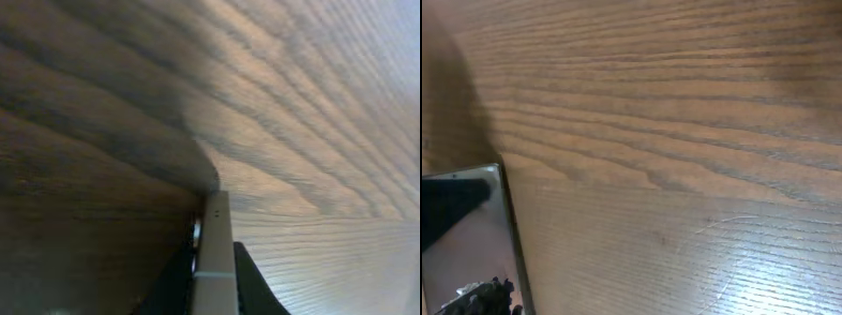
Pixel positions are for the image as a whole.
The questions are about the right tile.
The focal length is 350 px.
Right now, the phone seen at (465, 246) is 29.7 cm from the gripper tips.
